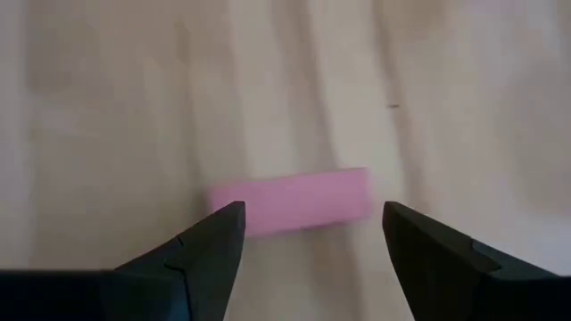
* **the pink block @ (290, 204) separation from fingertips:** 3 cm
